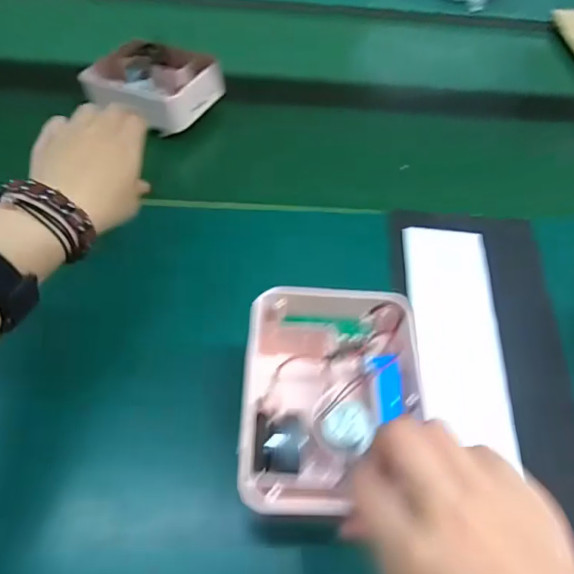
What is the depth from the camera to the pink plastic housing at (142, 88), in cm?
50.4
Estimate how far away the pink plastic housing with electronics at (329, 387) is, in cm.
26.7
